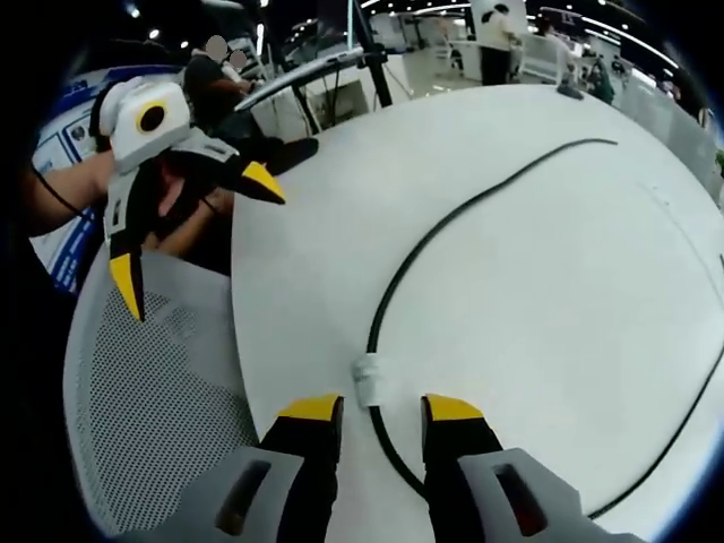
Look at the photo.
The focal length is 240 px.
Prompt: what's the gap in depth from the spot at pixel x=320, y=335 to the spot at pixel x=343, y=196
Use metres.
Response: 0.085

Prompt: What depth would a depth sensor at the camera report for the spot at pixel x=473, y=263 (metres)?
Response: 0.176

Prompt: Estimate depth: the spot at pixel x=539, y=327. Use metres.
Response: 0.135

Prompt: What is the range offset of the spot at pixel x=171, y=290 behind the spot at pixel x=306, y=413 (metres)?
Response: 0.097

Prompt: What is the depth value of the spot at pixel x=568, y=332 (metres)?
Response: 0.126

Prompt: what's the real distance the spot at pixel x=539, y=327 to the spot at pixel x=568, y=332
Use metres.
Response: 0.026

